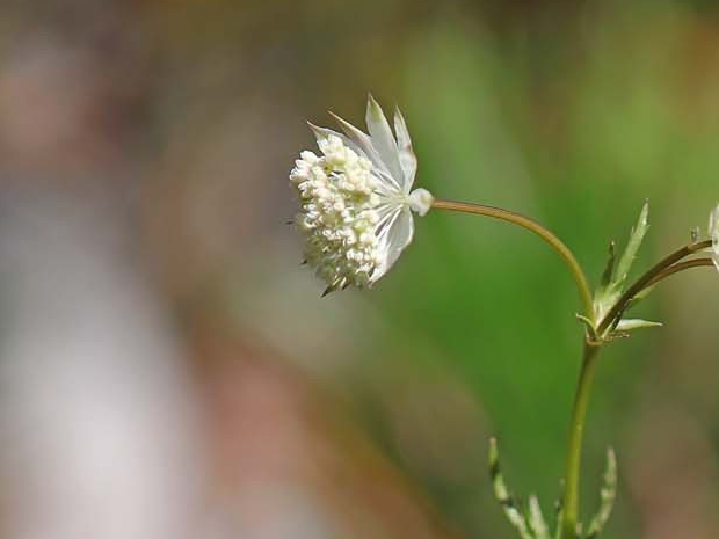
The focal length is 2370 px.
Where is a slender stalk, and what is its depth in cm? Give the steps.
Position in the image: (535, 231)
Opposite edges: (435, 199), (593, 297)
Apparent span = √((593 - 435)² + (297 - 199)²) = 186 px
Real span ≈ 1.3 cm
Distance from the camera = focal length × real span / apparent span = 2370 × 1.3 / 186 = 16.6 cm
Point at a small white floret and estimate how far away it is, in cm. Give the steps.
Position in the image: (358, 198)
Opposite edges: (342, 289), (373, 101)
Apparent span = √((373 - 342)² + (289 - 101)²) = 191 px
Real span ≈ 1.5 cm
Distance from the camera = focal length × real span / apparent span = 2370 × 1.5 / 191 = 18.6 cm
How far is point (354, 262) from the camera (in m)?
0.183
